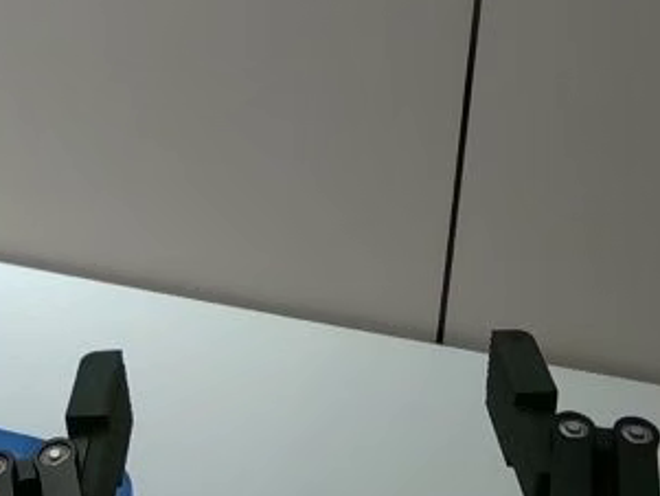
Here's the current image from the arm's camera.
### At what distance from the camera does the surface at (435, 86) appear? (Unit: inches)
20.1 in

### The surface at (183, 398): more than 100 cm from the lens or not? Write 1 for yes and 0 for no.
0

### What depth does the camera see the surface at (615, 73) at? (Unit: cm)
47.9 cm

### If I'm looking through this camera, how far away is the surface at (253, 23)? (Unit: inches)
20.4 in

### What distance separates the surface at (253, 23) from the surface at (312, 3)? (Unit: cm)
4.0 cm

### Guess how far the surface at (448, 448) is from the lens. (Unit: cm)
49.8 cm

